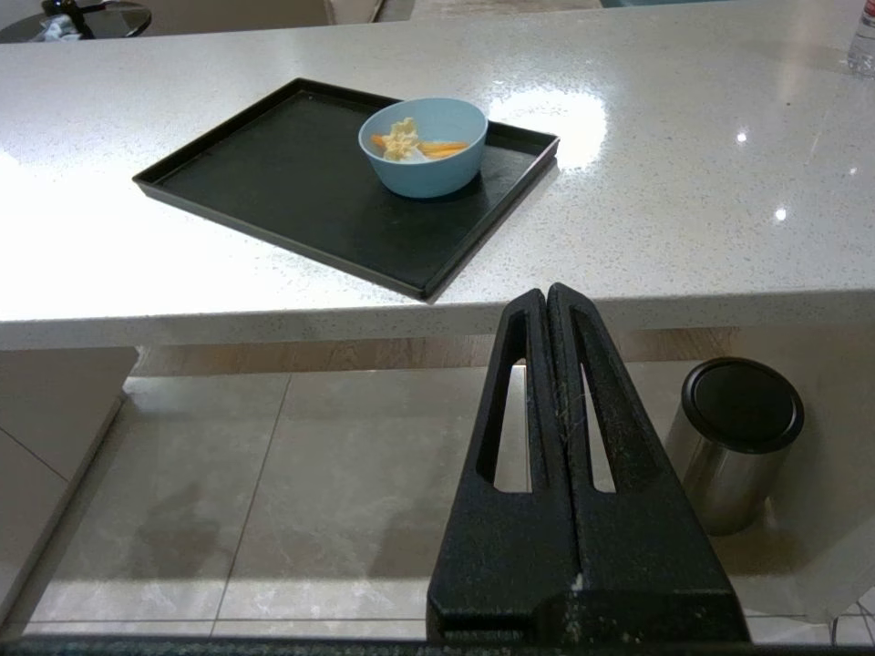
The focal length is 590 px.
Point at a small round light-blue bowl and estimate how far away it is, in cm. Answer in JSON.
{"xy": [451, 121], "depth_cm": 57.3}
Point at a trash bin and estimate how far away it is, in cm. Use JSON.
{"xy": [739, 411], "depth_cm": 99.6}
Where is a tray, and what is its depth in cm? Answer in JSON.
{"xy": [273, 176], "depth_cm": 57.3}
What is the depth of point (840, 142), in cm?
57.9
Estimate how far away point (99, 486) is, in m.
1.310
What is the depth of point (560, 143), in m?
0.579
